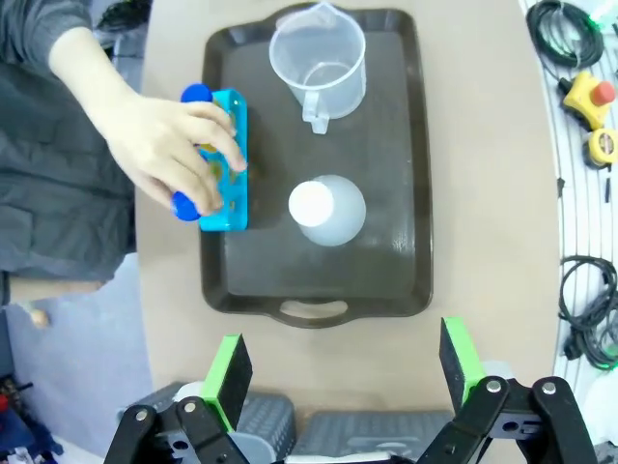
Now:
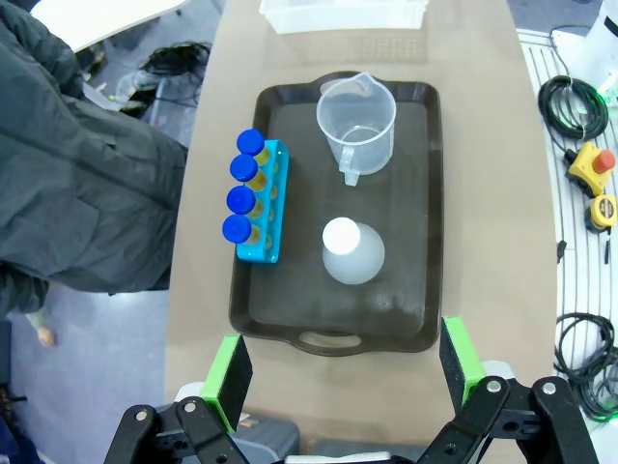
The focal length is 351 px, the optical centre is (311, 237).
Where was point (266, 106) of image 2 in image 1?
[217, 52]
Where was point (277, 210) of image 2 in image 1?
hidden
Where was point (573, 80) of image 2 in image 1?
[563, 4]
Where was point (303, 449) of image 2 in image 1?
[300, 425]
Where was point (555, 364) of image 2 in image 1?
[558, 313]
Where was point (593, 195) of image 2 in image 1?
[591, 129]
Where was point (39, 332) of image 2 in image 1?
[32, 315]
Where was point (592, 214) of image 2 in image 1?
[591, 149]
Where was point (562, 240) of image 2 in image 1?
[560, 177]
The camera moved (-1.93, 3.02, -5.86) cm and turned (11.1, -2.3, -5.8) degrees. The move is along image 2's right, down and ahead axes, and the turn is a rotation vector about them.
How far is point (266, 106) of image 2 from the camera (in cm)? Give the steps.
In image 1: (217, 52)
Lens distortion: too large to triangulate
Depth ≈ 54.5 cm
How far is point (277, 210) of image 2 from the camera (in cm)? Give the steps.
In image 1: hidden, so can't triangulate
Depth ≈ 50.8 cm
